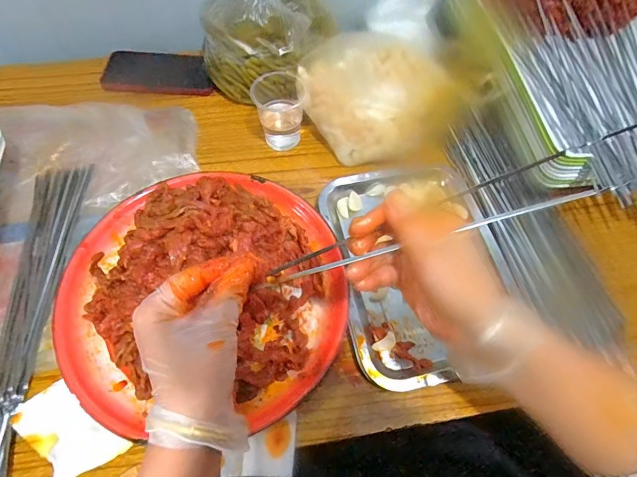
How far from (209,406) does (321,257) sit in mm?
230

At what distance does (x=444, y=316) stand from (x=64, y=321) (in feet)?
1.180

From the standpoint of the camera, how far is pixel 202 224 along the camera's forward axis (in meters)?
0.382

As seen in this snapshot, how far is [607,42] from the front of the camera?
54.7 cm

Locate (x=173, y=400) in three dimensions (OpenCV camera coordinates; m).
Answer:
(-0.086, 0.096, 0.229)

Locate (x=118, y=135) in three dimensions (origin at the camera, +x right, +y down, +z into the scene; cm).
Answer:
(-26.6, -13.7, 51.4)

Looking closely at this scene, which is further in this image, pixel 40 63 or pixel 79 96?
pixel 40 63

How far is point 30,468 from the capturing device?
351 millimetres

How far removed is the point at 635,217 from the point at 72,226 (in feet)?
2.332

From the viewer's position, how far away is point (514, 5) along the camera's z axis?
533 millimetres

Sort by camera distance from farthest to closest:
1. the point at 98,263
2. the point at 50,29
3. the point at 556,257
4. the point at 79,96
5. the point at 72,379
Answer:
the point at 50,29 > the point at 79,96 > the point at 556,257 > the point at 98,263 > the point at 72,379

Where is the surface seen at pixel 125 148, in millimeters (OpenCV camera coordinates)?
(-251, -117, 505)

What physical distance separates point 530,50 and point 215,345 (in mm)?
568

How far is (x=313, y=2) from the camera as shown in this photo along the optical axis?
1.716 feet

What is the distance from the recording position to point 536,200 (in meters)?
0.518

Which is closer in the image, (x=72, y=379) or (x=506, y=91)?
(x=72, y=379)

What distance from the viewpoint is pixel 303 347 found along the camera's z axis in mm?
395

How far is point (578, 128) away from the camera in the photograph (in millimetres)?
481

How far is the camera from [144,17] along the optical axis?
738 millimetres

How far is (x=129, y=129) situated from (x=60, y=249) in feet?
0.591

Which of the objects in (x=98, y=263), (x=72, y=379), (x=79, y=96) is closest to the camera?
(x=72, y=379)

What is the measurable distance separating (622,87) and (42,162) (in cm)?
76.8

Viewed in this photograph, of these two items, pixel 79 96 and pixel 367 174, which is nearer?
pixel 367 174
